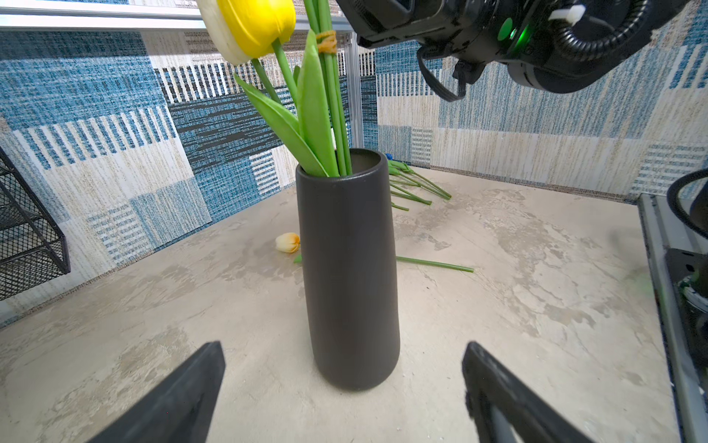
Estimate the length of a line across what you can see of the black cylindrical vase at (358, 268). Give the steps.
Physical size: about 7.9 cm
Opposite edges: (303, 273), (395, 266)
Size in the image = sqrt((395 - 303)^2 + (273 - 266)^2) = 92 px
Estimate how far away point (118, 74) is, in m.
0.445
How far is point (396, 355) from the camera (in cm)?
25.9
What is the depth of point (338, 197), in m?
0.167
